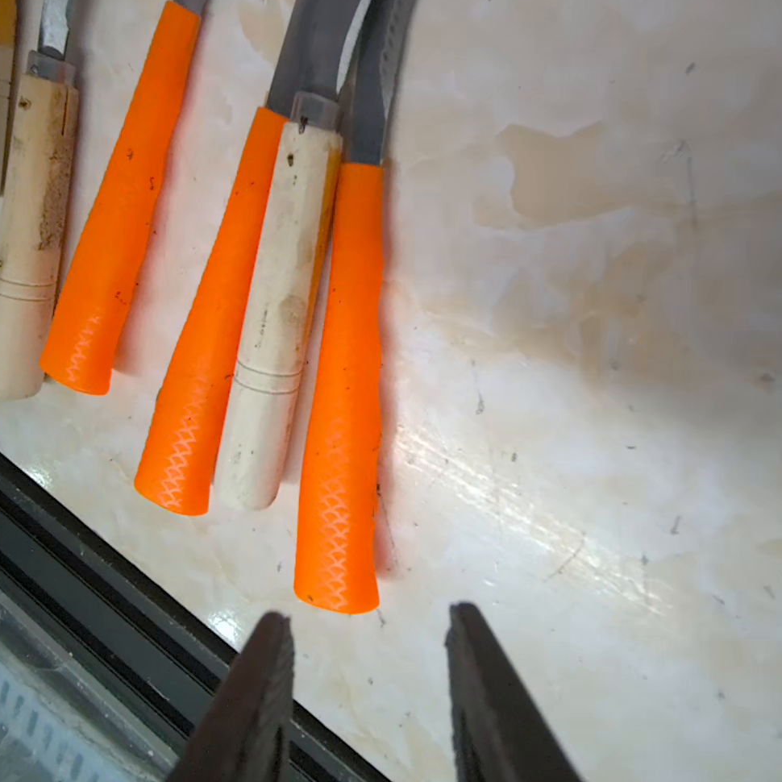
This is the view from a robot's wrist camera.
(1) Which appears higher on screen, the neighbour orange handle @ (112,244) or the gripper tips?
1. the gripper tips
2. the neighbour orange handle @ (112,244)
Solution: 2
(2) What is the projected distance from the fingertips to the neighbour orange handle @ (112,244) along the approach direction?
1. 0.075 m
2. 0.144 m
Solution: 2
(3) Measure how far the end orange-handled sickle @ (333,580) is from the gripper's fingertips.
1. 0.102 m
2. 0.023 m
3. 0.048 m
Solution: 1
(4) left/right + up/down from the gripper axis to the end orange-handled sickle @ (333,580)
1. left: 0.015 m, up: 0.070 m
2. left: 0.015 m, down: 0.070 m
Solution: 2
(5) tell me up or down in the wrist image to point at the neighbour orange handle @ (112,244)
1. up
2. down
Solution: 1
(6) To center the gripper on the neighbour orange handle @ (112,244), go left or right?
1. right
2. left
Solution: 2
